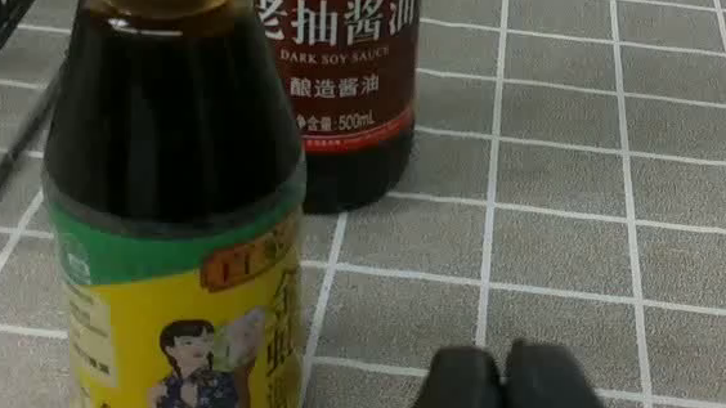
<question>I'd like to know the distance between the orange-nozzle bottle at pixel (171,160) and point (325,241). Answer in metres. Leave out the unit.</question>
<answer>0.146</answer>
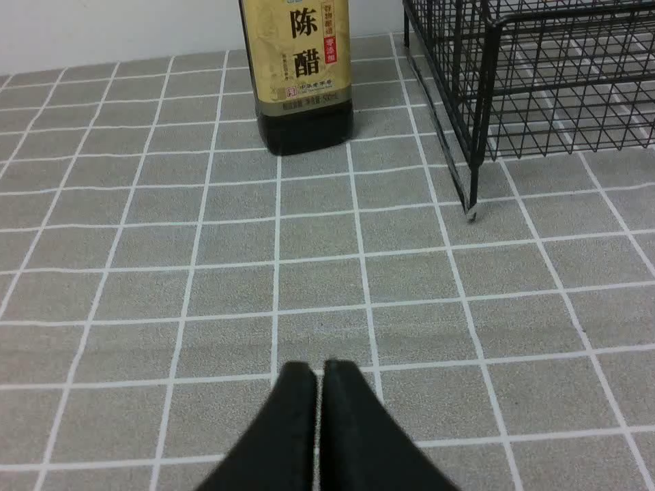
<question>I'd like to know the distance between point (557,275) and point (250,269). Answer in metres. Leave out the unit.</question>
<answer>0.160</answer>
